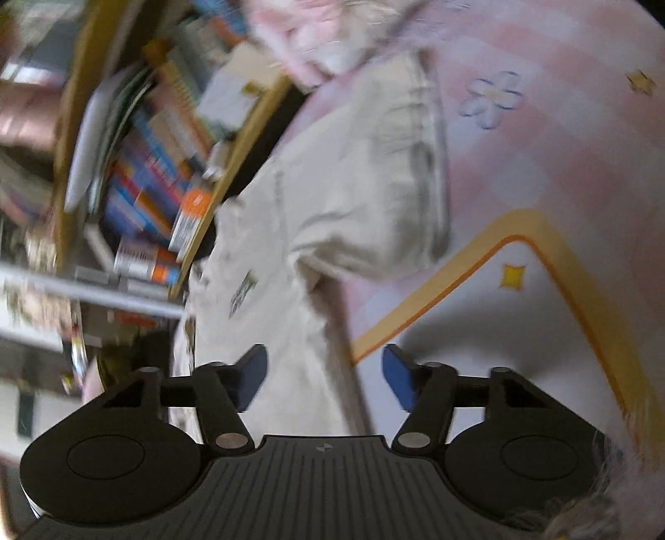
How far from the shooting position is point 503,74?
12.4 cm

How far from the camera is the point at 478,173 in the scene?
0.447ft

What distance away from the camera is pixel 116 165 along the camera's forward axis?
17.73 inches

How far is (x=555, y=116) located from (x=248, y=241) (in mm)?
342

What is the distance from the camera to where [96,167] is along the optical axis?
1.315 ft

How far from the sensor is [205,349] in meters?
0.453

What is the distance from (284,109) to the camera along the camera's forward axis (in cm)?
39.0

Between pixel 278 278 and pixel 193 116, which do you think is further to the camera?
pixel 193 116

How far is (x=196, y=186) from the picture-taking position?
48.5 cm

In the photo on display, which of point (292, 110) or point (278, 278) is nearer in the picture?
point (278, 278)

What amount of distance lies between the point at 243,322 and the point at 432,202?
0.250m

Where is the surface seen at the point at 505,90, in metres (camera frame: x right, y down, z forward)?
(0.099, -0.101, 0.123)

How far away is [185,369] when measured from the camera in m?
0.546

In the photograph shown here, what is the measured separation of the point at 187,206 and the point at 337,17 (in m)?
0.398

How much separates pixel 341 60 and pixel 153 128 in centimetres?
33.9

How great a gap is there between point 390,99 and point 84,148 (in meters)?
0.406

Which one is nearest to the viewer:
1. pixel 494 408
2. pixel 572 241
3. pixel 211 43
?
pixel 494 408

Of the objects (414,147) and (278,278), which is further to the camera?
(278,278)

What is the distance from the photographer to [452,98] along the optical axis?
155 mm

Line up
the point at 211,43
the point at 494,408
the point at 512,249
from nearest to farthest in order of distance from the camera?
the point at 494,408 < the point at 512,249 < the point at 211,43

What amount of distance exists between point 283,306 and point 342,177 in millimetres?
119

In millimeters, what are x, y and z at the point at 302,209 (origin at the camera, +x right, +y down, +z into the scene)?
(-17, -62, 279)

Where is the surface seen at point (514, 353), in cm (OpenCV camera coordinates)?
(7.9, 3.1, 10.7)
